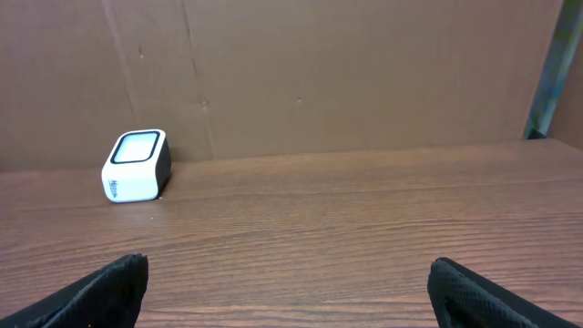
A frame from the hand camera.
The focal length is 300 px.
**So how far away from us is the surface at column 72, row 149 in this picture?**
It's 64.5 centimetres away.

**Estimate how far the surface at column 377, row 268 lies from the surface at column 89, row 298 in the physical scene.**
It's about 31.1 centimetres.

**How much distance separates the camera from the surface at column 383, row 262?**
Roughly 33.8 centimetres from the viewpoint.

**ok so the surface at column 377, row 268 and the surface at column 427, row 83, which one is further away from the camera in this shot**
Probably the surface at column 427, row 83.

